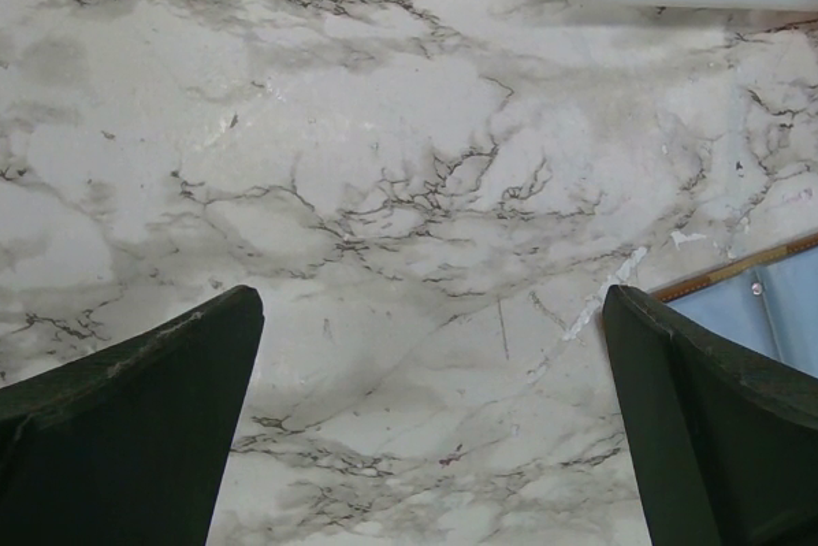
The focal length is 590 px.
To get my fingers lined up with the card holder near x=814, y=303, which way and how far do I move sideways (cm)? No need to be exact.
right: 18
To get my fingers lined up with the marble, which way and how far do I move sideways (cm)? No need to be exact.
left: 8
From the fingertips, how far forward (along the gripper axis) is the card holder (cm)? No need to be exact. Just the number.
7
